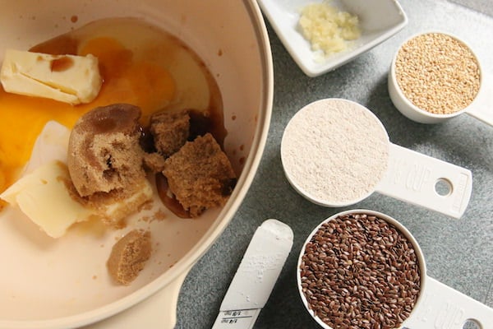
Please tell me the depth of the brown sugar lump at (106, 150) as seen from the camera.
401 mm

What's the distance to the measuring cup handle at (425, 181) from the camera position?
437 mm

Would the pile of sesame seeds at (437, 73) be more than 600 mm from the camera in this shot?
No

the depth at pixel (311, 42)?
453 mm

